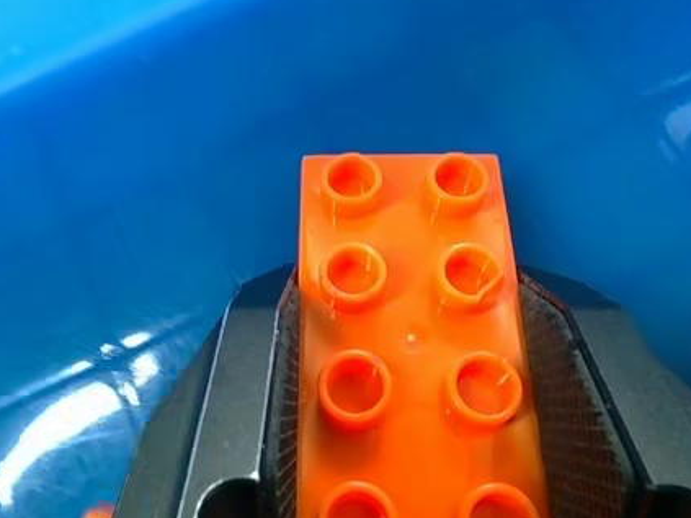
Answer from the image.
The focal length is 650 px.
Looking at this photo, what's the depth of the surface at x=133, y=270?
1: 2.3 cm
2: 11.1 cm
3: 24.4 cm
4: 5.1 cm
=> 2
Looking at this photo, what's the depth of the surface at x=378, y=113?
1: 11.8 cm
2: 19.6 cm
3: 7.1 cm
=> 1
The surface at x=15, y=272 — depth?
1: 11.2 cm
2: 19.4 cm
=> 1
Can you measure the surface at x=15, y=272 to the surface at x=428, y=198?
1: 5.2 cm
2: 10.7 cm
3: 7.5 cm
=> 3
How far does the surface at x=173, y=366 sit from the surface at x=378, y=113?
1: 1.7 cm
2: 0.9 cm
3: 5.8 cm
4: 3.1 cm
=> 3
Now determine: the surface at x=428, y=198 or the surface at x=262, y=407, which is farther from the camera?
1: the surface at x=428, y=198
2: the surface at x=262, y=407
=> 1
